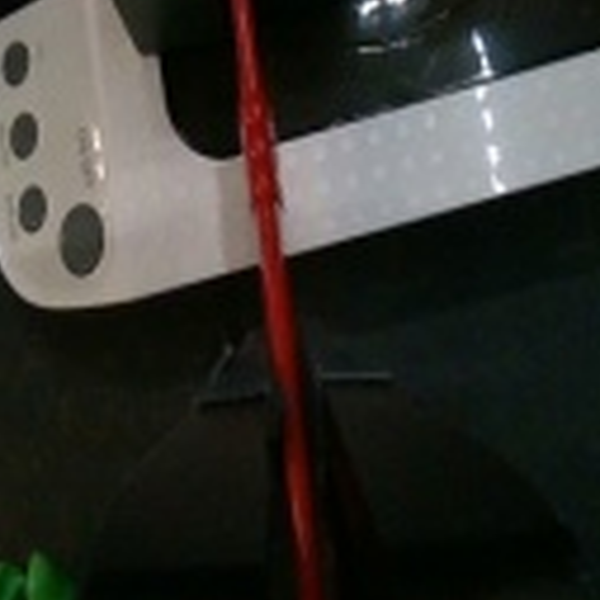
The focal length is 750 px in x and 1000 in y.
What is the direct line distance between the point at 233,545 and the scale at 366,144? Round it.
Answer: 0.08 meters
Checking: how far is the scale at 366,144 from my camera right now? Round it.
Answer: 0.15 meters
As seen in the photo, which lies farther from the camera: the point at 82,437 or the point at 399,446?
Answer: The point at 82,437
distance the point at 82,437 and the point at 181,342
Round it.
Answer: 0.03 meters
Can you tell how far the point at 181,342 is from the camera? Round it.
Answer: 0.17 meters
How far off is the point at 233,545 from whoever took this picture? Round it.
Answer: 0.08 meters
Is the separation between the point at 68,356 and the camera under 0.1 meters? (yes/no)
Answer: No
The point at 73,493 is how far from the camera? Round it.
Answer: 0.17 meters
